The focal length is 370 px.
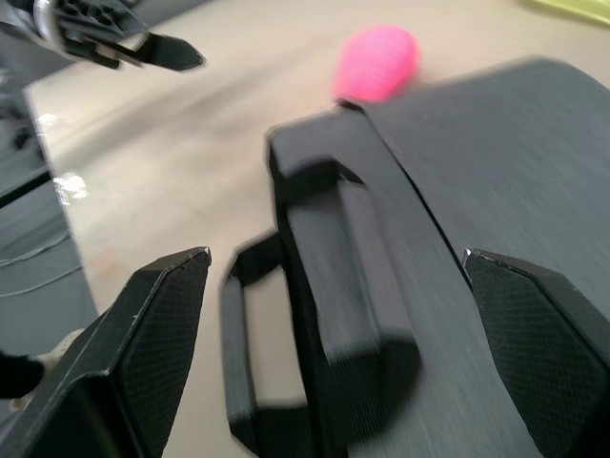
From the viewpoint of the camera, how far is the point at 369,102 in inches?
12.31

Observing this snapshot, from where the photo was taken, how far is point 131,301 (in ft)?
0.23

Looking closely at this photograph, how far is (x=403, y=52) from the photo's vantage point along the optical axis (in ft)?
1.13

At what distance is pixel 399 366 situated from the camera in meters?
0.16

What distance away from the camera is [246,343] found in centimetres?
23.6

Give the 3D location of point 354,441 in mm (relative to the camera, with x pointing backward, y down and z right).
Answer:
(-155, 89, 21)

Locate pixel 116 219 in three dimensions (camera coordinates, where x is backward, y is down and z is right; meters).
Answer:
(-0.347, -0.008, -0.175)

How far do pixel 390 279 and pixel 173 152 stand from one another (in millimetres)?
304

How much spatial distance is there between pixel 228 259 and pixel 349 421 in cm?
16.3

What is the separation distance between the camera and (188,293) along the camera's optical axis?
0.09 metres

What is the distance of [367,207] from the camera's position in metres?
0.21

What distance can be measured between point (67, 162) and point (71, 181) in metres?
0.04

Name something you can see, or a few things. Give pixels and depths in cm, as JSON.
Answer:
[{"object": "pink plush toy", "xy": [376, 64], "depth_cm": 34.9}]

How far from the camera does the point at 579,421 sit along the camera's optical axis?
2.40 inches

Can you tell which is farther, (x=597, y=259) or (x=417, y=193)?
(x=417, y=193)

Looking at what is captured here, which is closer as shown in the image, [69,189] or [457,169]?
[457,169]

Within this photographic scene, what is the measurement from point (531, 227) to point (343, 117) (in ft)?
0.54
